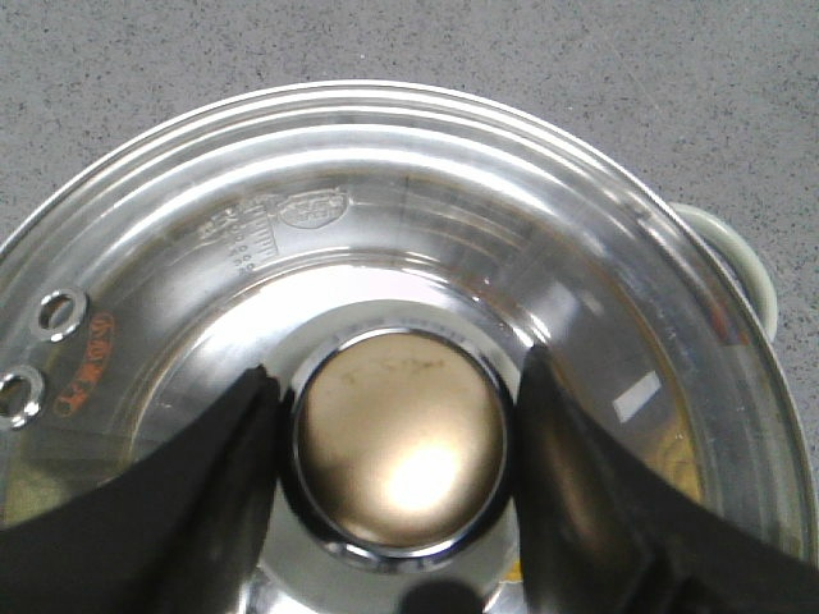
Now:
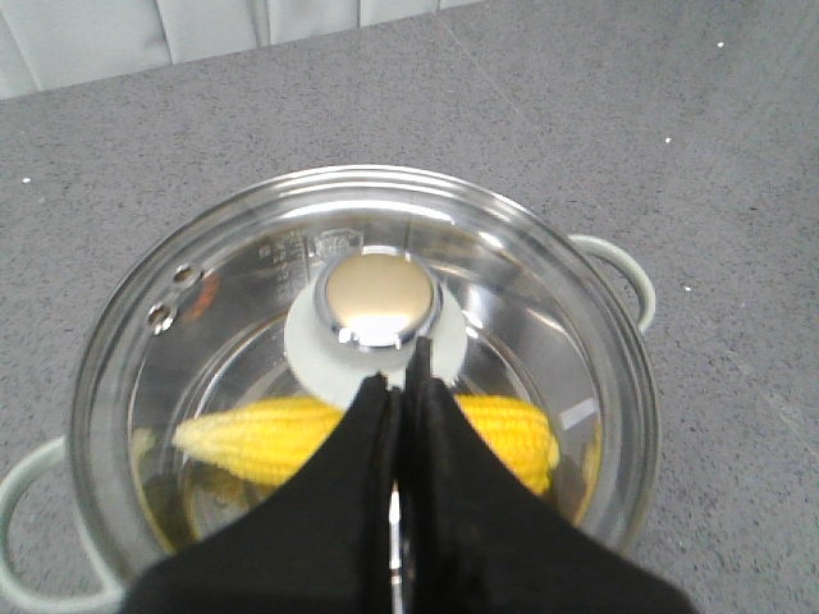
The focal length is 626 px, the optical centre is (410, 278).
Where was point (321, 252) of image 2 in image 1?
[291, 224]
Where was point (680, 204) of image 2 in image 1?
[758, 103]
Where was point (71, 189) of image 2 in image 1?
out of view
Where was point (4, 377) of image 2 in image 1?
out of view
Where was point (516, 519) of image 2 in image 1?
on the gripper
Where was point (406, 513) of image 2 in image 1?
on the gripper
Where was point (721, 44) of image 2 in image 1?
out of view
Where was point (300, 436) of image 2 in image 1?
hidden
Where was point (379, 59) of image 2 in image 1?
out of view
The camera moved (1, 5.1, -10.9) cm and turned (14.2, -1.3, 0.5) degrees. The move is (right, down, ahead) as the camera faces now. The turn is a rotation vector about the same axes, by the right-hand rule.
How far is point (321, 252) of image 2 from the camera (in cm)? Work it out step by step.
Same point in image 1: (291, 224)
Lens distortion: small
Corrected for the turn = (291, 224) rotated by (-14.2, 1.3, -0.5) degrees = (305, 381)
Parallax in y = 381 - 252 = 129 px
Pixels from centre = 381 - 278 = 103 px
Depth = (focal length * move down - pixels from centre * move ahead) / parallax = (626 * 5.1 - 103 * (-10.9)) / 129 = (3192.6 - (-1122.7)) / 129 = 4315.3 / 129 = 33.5 cm
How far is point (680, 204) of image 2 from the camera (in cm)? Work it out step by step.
Same point in image 1: (758, 103)
Lens distortion: small
Corrected for the turn = (758, 103) rotated by (-14.2, 1.3, -0.5) degrees = (762, 258)
Parallax in x = 762 - 680 = 82 px
Pixels from centre = 762 - 410 = 352 px
Depth = (focal length * move right - pixels from centre * move ahead) / parallax = (626 * 1 - 352 * (-10.9)) / 82 = (626 - (-3836.8)) / 82 = 4462.8 / 82 = 54.4 cm
